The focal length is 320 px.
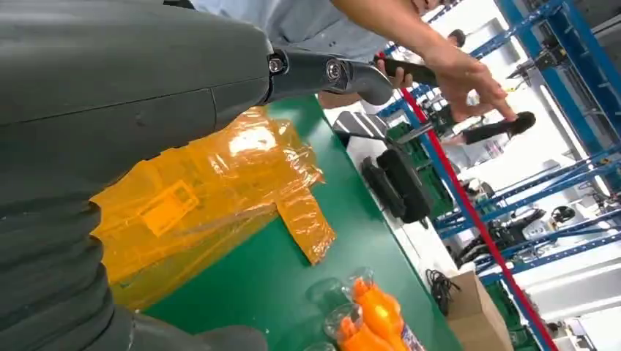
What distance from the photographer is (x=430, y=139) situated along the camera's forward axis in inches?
84.50

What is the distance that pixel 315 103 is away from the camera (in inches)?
36.20

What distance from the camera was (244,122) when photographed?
552 millimetres

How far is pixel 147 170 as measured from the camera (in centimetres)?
34.0

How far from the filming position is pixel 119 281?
0.261 meters
